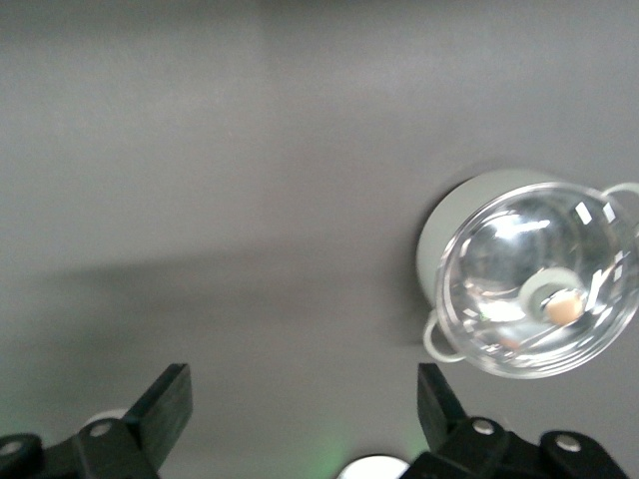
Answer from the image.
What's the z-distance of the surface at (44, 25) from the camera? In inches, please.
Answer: Seen from the camera, the surface at (44, 25) lies at a depth of 20 in.
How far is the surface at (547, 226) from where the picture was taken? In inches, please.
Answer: From where the picture was taken, the surface at (547, 226) is about 19 in away.
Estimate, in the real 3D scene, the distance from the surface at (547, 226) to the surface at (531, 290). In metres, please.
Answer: The actual distance between the surface at (547, 226) and the surface at (531, 290) is close to 0.13 m.
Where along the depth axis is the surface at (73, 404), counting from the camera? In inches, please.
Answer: From where the picture was taken, the surface at (73, 404) is about 27 in away.
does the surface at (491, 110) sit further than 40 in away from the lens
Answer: No
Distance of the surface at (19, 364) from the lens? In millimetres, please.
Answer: In camera coordinates, the surface at (19, 364) has a depth of 662 mm.
